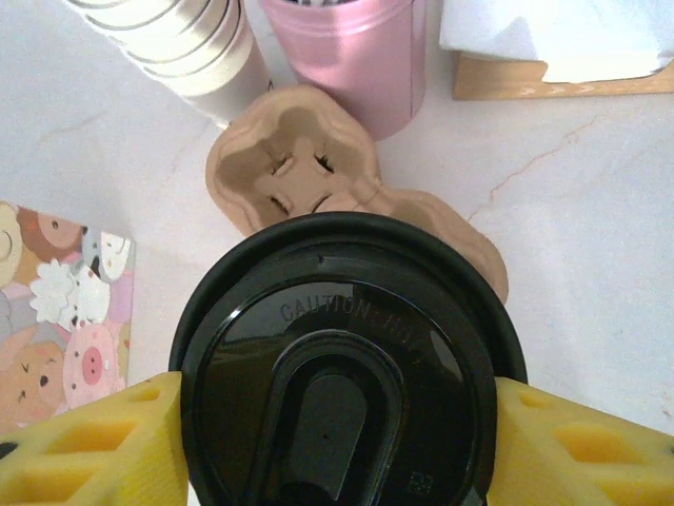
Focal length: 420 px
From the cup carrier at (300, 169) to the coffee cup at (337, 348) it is 25 cm.
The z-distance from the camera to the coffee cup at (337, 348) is 8 cm.
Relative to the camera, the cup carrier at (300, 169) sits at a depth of 32 cm.
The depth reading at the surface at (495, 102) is 34 cm.
